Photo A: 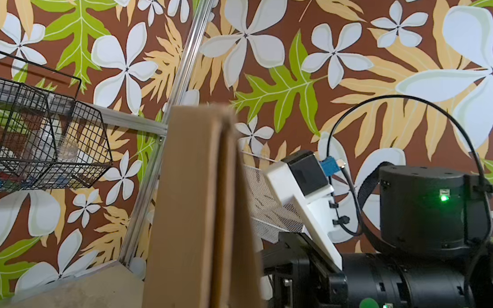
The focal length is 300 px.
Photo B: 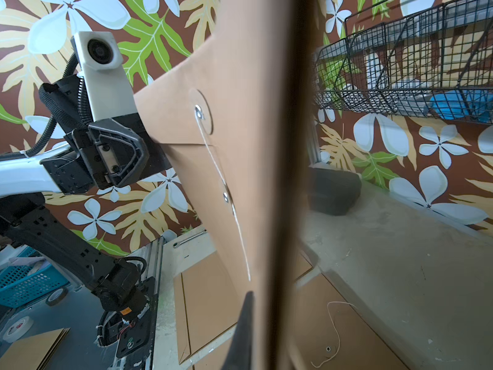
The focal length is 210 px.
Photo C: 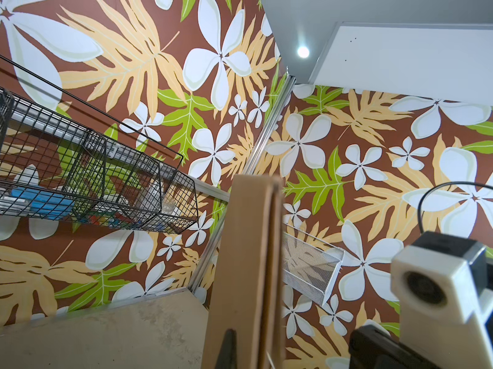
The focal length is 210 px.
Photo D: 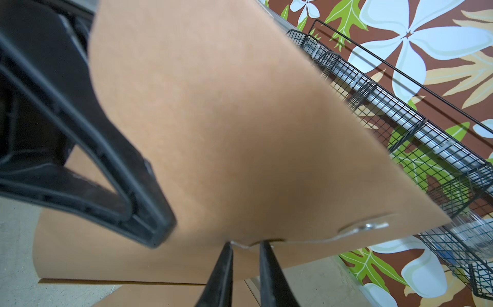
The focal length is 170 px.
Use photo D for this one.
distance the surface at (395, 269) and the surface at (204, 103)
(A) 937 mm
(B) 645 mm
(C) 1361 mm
B
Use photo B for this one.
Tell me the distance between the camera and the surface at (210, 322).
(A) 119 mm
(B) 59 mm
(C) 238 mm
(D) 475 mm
D
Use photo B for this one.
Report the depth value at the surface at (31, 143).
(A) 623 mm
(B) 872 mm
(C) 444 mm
A
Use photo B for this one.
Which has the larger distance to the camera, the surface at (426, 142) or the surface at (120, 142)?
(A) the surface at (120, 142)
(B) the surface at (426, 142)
B
